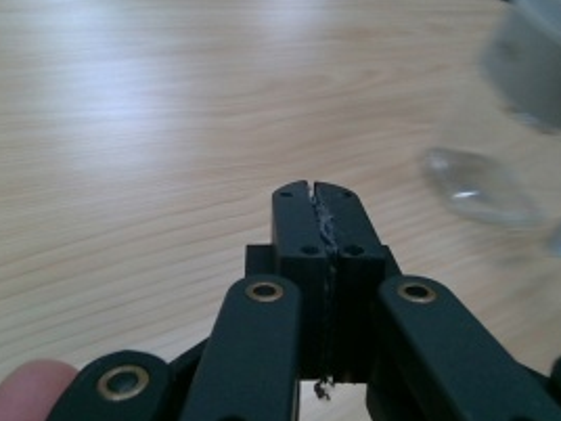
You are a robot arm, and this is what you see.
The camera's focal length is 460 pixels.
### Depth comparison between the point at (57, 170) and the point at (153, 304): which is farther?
the point at (57, 170)

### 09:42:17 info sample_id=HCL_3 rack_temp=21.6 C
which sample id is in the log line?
HCL_3

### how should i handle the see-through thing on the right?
gently, without squeezing hard

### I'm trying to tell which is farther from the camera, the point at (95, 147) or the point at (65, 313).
the point at (95, 147)

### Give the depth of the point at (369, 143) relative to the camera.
29.3 cm

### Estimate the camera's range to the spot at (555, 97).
21.4 cm

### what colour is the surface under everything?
light wood brown

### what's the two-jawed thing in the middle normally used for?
gripping and picking things up

